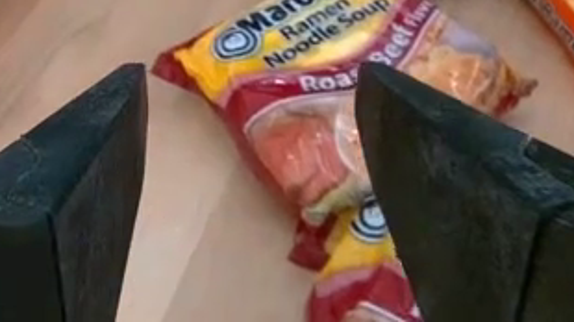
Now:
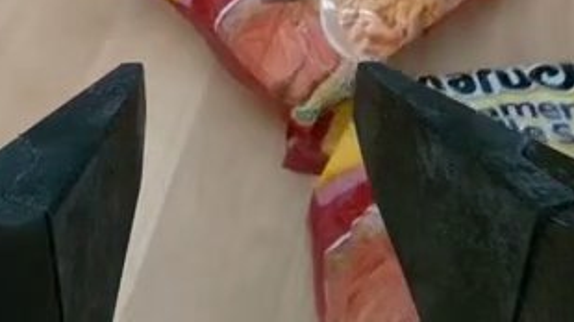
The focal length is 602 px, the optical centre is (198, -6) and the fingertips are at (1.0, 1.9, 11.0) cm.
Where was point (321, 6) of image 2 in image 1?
[335, 125]
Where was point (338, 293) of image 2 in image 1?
out of view
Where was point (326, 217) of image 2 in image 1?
[323, 307]
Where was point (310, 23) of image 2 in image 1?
[325, 138]
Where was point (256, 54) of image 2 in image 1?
[277, 158]
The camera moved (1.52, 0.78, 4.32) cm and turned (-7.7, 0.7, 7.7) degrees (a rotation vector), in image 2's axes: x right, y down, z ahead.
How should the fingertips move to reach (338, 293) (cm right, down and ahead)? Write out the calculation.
Same point in image 1: out of view, so can't triangulate
Estimated depth ≈ 14.8 cm
Right of the camera = (x - centre x) * depth / focal length = (338 - 198) * 14.8 / 602 = 3.4 cm
Down from the camera = (y - centre y) * depth / focal length = (293 - (-6)) * 14.8 / 602 = 7.4 cm
Offset = (right, down, depth) - fingertips = (3.4, 7.4, 14.8) - (1.0, 1.9, 11.0) = (2.4, 5.5, 3.8) cm
Between the fingers? no
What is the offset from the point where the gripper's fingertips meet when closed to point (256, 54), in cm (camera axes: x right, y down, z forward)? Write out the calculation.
Same point in image 1: (277, 158)
Lens distortion: small
With the camera's turn undone = (277, 158) rotated by (7.7, -0.7, -7.7) degrees = (283, 63)
Parallax in x = 283 - 256 = 27 px
Pixels from centre = 283 - 198 = 85 px
Depth = (focal length * move right - pixels from centre * move ahead) / parallax = (602 * 1.52 - 85 * 4.32) / 27 = (915.04 - 367.2) / 27 = 547.84 / 27 = 20.3 cm
Right of the camera = (x - centre x) * depth / focal length = (256 - 198) * 20.3 / 602 = 2.0 cm
Down from the camera = (y - centre y) * depth / focal length = (54 - (-6)) * 20.3 / 602 = 2.0 cm
Offset = (right, down, depth) - fingertips = (2.0, 2.0, 20.3) - (1.0, 1.9, 11.0) = (1.0, 0.1, 9.3) cm
Between the fingers? no
